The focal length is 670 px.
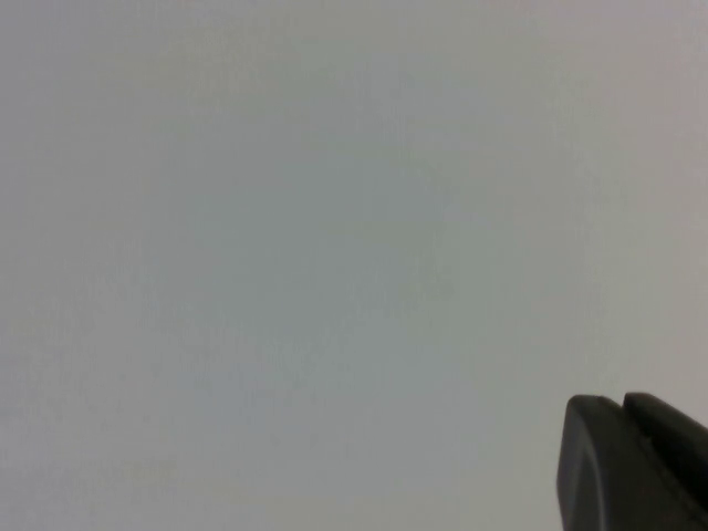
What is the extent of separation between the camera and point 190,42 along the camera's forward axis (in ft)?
1.398

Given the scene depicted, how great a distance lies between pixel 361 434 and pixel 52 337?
0.687 feet

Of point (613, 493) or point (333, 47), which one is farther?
point (333, 47)

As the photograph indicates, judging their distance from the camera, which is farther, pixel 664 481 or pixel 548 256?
pixel 548 256

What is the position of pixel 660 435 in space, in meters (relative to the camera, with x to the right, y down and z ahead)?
(0.044, 0.023, 0.095)

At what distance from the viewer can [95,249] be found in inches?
17.02

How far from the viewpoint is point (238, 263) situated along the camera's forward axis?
43.1cm

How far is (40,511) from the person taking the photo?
17.33 inches

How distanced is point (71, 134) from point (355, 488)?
29.2cm

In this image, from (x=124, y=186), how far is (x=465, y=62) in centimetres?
23.1

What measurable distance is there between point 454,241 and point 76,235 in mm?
242

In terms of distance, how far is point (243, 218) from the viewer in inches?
16.93

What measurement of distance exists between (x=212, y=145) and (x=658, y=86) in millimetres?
286

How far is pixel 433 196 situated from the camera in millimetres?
429

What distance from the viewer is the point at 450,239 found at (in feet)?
1.411

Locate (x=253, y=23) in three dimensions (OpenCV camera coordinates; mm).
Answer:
(-61, -159, 426)

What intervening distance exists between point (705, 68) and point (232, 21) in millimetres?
301

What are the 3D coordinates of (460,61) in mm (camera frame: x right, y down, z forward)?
(70, -135, 426)

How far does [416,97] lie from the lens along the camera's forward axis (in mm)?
426

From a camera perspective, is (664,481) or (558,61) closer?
(664,481)

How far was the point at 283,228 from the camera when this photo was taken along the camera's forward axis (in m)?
0.430
